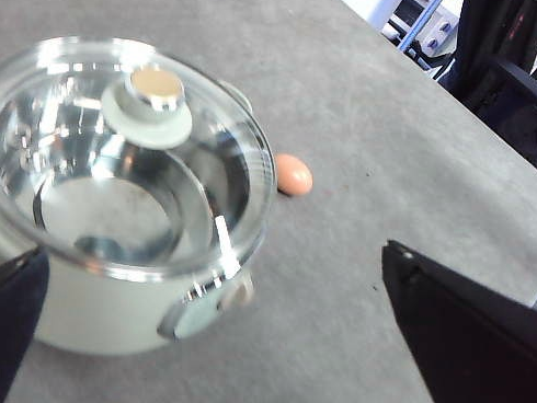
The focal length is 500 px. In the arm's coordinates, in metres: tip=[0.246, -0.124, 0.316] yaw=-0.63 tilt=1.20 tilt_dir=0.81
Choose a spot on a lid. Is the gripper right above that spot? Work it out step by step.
Lid: pixel (175, 191)
Where the gripper would land: below the image
Offset right in the image ≈ 0.040 m
Offset up in the image ≈ 0.264 m
Image right, in the arm's axes = (cos(yaw), sin(yaw)) = (cos(-0.63), sin(-0.63)) = (0.808, -0.589)
Image up, in the arm's axes = (-sin(yaw), cos(yaw)) = (0.589, 0.808)
Move = offset right · image right + offset up · image up = 0.040 · (0.808, -0.589) + 0.264 · (0.589, 0.808) = (0.188, 0.190) m
New position = tip + move = (0.246, -0.124) + (0.188, 0.190) = (0.434, 0.066) m
Length of the move = √(0.188² + 0.190²) = 0.267 m
Lined up (within 0.02 m)? 0.267 ≥ 0.02, so no
